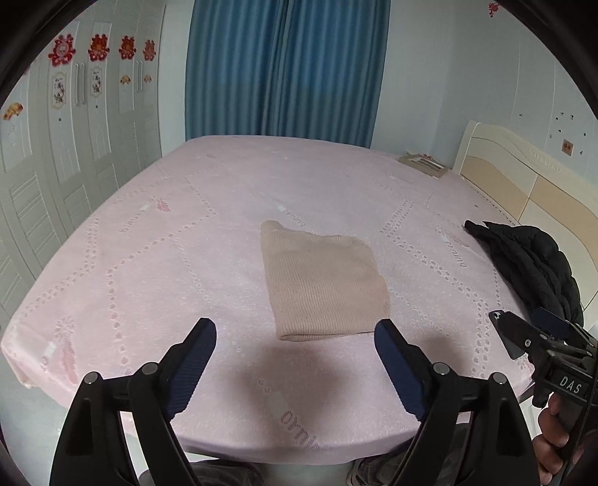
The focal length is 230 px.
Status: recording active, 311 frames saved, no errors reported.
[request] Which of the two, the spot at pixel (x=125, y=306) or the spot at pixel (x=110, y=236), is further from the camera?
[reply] the spot at pixel (x=110, y=236)
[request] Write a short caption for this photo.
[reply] Gripper view of a bedroom
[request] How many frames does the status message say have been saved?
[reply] 311 frames
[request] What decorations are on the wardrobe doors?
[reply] The pale doors have red, flower-like decorations near the top.
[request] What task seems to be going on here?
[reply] Folding a piece of clothing
